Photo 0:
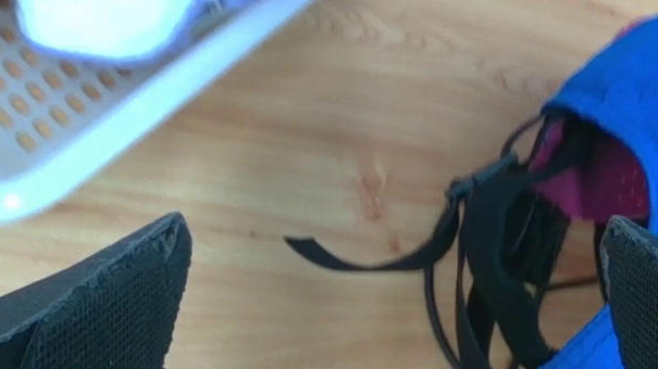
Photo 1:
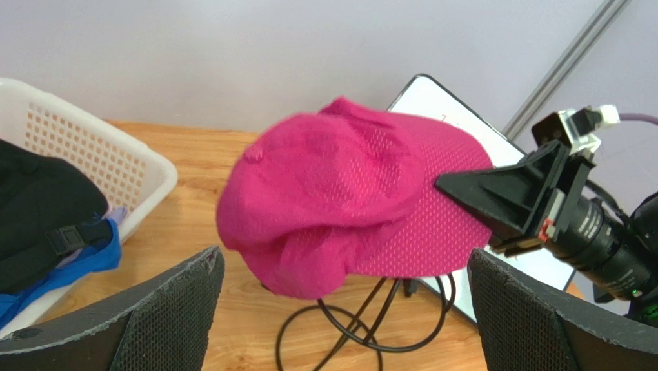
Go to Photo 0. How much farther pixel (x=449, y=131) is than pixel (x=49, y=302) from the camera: 30.9 centimeters.
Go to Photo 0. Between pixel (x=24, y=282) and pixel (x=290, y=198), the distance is 13.0 centimeters.
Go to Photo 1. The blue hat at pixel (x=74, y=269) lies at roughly 36.0 centimeters from the camera.
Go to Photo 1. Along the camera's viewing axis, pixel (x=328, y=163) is 31.1 centimeters out.
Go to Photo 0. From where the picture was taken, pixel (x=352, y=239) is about 38.1 centimeters away.
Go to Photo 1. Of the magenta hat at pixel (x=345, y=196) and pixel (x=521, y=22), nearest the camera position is the magenta hat at pixel (x=345, y=196).
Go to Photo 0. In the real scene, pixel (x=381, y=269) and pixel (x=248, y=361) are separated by 8.3 centimeters, point to point.
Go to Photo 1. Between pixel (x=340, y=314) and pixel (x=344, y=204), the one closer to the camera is pixel (x=344, y=204).
